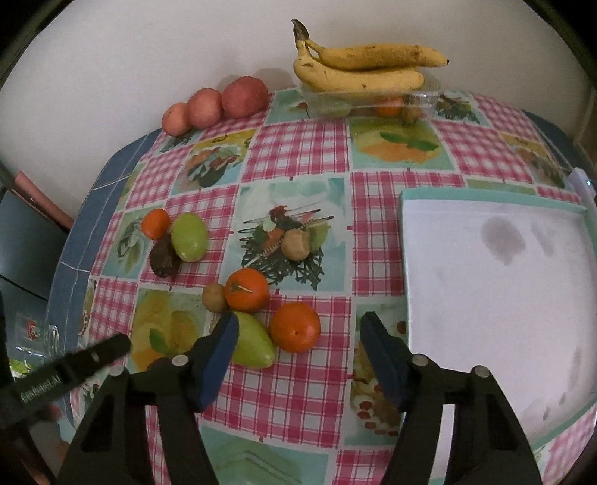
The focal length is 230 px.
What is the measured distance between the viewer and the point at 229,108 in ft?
1.00

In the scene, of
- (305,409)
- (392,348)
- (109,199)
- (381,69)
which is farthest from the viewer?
(109,199)

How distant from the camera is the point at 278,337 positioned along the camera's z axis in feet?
0.49

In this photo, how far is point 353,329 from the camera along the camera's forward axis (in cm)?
16.3

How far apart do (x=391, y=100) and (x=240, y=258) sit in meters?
0.25

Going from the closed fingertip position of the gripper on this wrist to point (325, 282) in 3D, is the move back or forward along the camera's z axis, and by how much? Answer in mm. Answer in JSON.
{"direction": "forward", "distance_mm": 54}

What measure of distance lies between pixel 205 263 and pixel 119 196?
0.31 meters

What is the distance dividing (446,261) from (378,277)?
61 millimetres

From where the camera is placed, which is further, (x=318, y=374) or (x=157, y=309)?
(x=157, y=309)

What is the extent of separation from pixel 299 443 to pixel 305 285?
131mm

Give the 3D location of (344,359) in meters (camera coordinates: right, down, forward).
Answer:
(0.035, 0.076, 0.155)

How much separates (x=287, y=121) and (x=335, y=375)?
323 mm

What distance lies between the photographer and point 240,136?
0.30m

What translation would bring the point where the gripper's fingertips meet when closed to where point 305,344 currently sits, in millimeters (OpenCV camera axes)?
(4, 23, 19)

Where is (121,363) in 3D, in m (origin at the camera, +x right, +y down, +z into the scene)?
(-0.215, 0.131, 0.194)

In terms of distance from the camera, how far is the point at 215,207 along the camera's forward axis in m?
0.25

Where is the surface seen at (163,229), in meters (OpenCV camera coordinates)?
(-0.162, -0.033, 0.242)

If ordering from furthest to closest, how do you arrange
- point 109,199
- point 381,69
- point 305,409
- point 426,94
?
1. point 109,199
2. point 381,69
3. point 426,94
4. point 305,409

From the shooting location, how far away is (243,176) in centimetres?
25.4

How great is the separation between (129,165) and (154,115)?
0.458 feet

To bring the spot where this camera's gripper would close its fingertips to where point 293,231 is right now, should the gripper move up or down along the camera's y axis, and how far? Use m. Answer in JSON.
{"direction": "up", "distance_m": 0.057}

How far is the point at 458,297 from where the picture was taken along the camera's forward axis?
0.481ft

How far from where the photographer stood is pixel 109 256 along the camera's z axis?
0.908 ft

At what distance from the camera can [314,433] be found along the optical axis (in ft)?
0.44

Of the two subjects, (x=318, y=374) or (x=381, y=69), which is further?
(x=381, y=69)

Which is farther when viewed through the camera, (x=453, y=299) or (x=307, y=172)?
(x=307, y=172)

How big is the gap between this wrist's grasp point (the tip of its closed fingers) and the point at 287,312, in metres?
0.03
